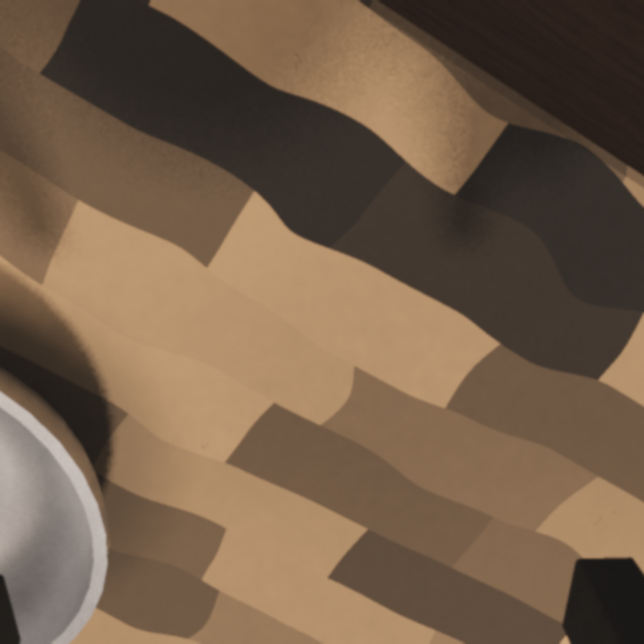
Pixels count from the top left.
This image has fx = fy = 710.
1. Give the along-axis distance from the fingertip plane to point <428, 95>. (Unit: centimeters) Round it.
~8 cm
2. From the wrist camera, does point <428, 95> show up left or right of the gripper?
Right
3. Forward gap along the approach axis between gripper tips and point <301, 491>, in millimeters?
~73 mm
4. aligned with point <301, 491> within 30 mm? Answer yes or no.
No
